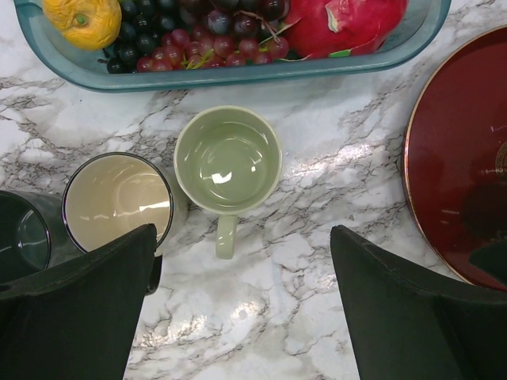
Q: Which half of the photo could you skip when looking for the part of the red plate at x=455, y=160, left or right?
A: left
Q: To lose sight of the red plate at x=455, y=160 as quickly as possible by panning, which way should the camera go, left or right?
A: left
